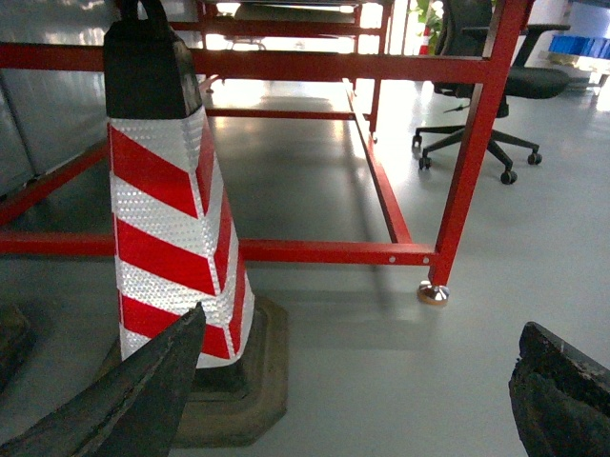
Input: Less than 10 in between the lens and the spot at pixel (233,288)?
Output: no
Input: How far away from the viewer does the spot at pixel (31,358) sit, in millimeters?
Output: Maybe 776 mm.
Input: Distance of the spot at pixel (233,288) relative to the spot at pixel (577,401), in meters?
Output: 0.609 m or so.
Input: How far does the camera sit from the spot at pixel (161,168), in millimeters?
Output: It's about 509 mm away.
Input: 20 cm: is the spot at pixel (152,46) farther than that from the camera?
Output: yes
